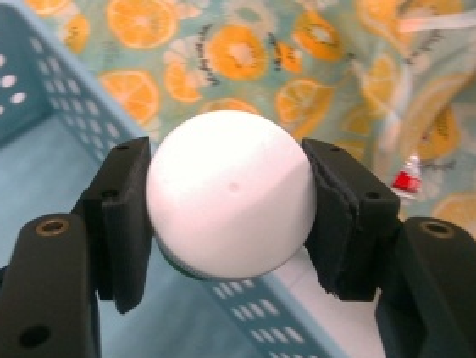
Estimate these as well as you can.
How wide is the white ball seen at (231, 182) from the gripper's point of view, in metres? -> 0.036 metres
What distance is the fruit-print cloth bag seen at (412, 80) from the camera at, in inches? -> 6.8 inches
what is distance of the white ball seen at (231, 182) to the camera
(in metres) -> 0.076 metres
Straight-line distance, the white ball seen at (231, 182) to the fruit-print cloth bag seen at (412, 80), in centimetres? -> 14.5 centimetres
